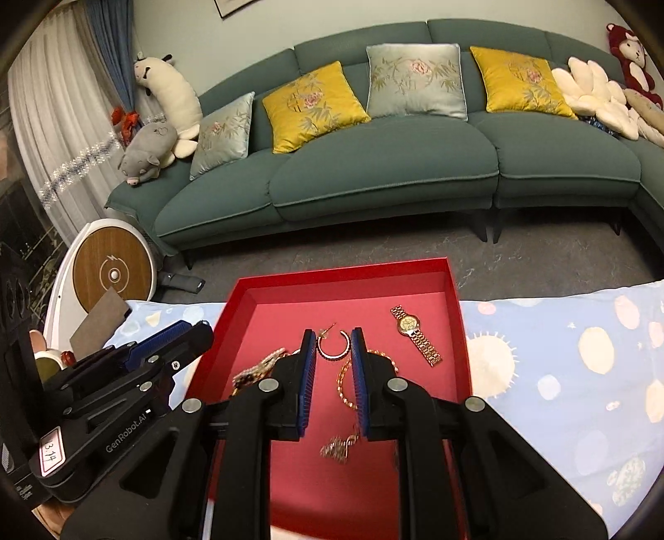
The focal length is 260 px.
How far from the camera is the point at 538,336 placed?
178 mm

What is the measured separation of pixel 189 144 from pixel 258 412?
1555 millimetres

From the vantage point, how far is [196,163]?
1.15 m

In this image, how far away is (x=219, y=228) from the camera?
35.47 inches

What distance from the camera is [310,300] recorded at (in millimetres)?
301

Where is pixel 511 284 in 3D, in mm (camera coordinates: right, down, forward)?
(554, 46, 651)

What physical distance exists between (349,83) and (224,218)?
82.1 cm

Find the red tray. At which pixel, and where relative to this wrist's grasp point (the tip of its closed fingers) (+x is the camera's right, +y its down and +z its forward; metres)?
[345,272], offset (0.012, -0.034, 0.132)

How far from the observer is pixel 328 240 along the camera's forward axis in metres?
1.08

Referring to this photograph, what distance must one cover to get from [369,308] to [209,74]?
1800mm

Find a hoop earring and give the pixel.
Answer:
(333, 342)

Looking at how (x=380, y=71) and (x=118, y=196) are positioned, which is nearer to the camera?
(x=380, y=71)

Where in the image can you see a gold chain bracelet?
[345, 385]

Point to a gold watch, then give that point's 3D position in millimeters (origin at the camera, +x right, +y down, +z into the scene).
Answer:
(415,337), at (78, 64, 227)

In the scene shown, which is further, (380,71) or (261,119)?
(261,119)

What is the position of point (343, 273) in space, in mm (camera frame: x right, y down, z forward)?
(12, 4, 263)

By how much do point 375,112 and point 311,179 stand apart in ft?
1.60

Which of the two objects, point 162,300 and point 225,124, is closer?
point 225,124

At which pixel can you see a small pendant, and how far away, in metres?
(340,449), 0.170 metres

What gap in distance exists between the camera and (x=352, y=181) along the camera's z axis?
0.69 metres

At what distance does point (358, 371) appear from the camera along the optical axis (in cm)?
8.8

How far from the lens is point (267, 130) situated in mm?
1093
